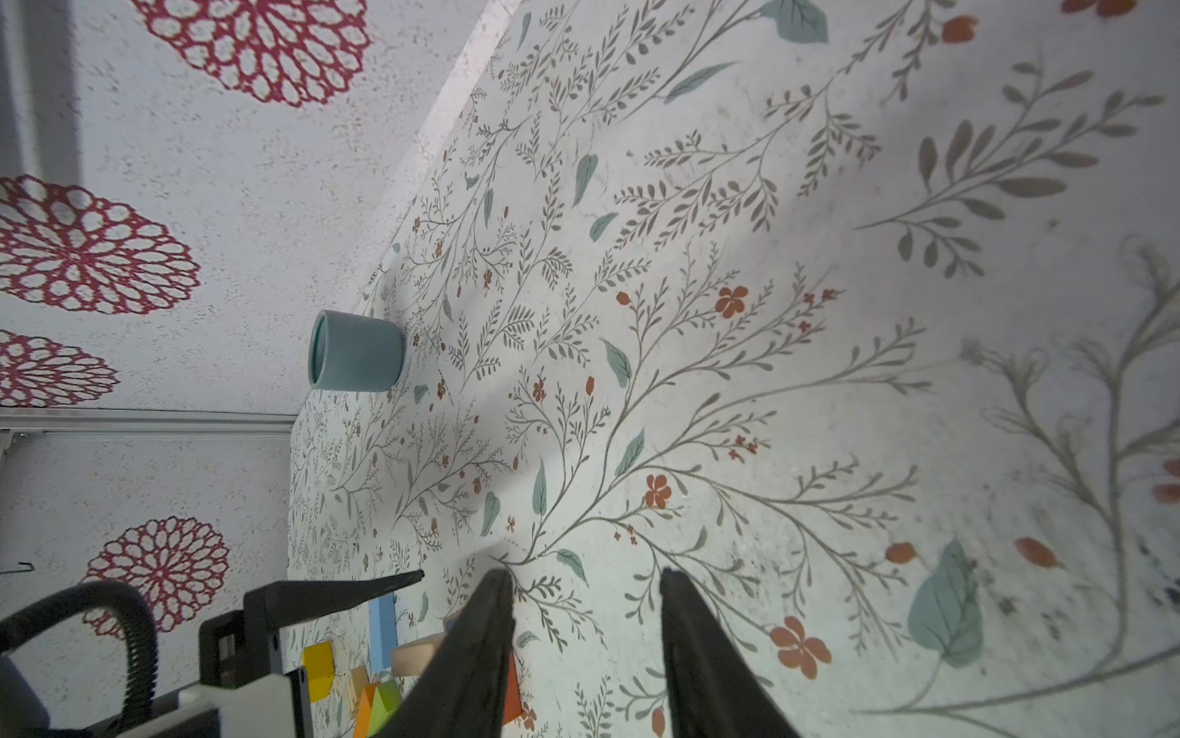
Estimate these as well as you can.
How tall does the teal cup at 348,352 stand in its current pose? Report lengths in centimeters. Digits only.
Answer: 7.4
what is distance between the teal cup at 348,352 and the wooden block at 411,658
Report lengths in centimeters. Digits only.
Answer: 27.1
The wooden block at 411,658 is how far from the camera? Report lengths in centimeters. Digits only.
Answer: 23.7
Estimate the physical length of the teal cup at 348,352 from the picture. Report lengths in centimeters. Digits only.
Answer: 10.4
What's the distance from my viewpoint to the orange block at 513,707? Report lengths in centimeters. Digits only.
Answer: 25.0
